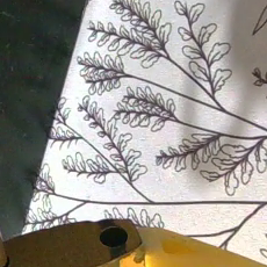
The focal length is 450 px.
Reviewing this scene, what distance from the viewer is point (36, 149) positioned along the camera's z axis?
133 millimetres

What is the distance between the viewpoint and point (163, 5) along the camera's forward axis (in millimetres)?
108

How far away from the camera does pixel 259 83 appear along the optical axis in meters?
0.10

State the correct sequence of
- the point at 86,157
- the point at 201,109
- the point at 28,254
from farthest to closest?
the point at 86,157 > the point at 201,109 > the point at 28,254

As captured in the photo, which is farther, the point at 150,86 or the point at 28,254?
the point at 150,86

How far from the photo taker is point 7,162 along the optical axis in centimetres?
12.7

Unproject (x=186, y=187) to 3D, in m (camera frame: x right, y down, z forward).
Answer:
(0.012, 0.012, 0.111)

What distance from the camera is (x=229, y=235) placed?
0.11 m

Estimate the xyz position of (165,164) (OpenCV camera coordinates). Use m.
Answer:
(0.007, 0.007, 0.114)

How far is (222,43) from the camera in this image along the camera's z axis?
10.2cm

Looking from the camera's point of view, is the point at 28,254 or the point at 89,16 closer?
the point at 28,254

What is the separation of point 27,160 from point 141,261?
0.200ft

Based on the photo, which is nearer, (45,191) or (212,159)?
(212,159)

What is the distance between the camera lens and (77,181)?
0.426ft

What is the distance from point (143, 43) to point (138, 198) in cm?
3.9

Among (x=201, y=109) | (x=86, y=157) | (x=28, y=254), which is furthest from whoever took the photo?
(x=86, y=157)

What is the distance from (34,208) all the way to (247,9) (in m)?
0.09

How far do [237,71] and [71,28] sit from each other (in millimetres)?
46

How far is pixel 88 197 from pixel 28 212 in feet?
0.09

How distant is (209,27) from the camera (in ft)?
0.34

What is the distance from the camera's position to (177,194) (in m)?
0.11

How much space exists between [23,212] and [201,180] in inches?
2.42

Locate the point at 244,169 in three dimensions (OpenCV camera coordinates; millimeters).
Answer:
(23, 7, 103)
